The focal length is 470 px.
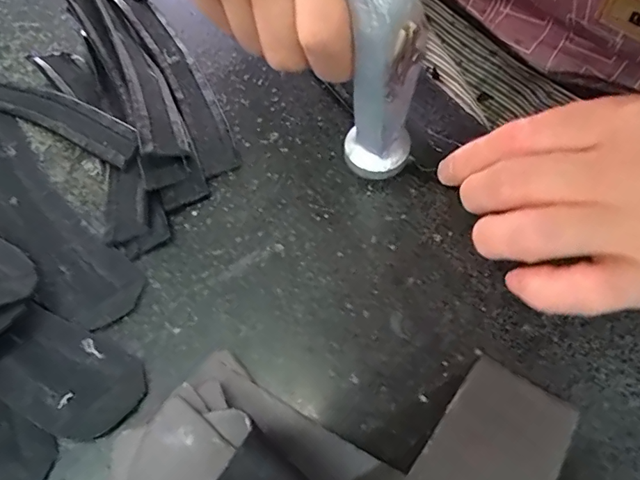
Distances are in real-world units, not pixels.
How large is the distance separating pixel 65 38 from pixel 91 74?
5.1 cm

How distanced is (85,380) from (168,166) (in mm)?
103

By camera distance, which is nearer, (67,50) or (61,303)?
(61,303)

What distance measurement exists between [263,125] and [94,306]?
12.1 cm

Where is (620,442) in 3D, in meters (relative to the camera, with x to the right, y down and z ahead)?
(0.100, 0.067, 0.162)

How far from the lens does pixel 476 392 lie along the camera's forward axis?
0.553 ft

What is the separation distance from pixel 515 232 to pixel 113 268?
0.545ft

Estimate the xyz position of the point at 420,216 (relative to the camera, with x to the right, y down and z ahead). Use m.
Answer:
(0.045, -0.010, 0.213)

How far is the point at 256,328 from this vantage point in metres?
0.192

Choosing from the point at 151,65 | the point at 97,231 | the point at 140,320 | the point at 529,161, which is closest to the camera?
the point at 529,161

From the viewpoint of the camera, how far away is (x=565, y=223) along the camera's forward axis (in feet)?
0.494

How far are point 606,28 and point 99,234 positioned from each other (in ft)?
0.836

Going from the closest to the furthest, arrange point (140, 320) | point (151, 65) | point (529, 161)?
point (529, 161)
point (140, 320)
point (151, 65)

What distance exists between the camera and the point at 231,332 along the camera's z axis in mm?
191

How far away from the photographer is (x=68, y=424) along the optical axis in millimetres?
174

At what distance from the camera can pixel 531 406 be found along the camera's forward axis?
16.5 cm

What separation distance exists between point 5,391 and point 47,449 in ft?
0.096

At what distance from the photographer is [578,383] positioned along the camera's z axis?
0.173 m

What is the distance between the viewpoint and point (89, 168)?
9.57 inches

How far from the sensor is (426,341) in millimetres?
184

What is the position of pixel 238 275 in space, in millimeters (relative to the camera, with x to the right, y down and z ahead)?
(-35, 15, 204)

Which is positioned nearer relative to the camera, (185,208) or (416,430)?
(416,430)

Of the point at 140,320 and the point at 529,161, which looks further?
the point at 140,320
